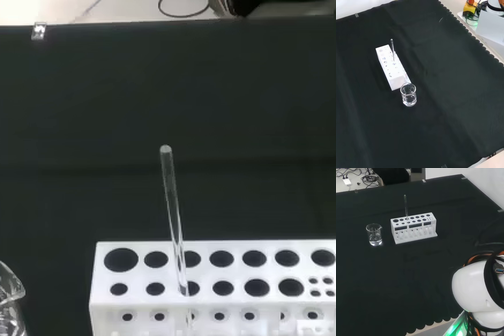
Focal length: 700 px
Who's closer to the camera, the white test tube rack at pixel <227, 318> or the surface at <132, 45>?
The white test tube rack at pixel <227, 318>
Who's closer to the camera, the surface at <92, 218> or the surface at <195, 0>?
The surface at <92, 218>
At what distance from the camera does the surface at <145, 136> appear? Don't use digits.
Eight hundred seventy-eight millimetres
If you stretched a string from the white test tube rack at pixel <227, 318> straight to the surface at <92, 218>, how long would it be? Don't use digits.
Two hundred thirty-seven millimetres
does the surface at <304, 133> exceed 2000 millimetres in distance from the camera
No
Could you estimate how far the surface at <56, 225> is from the camera? Don't use digits.
Seven hundred sixty-six millimetres
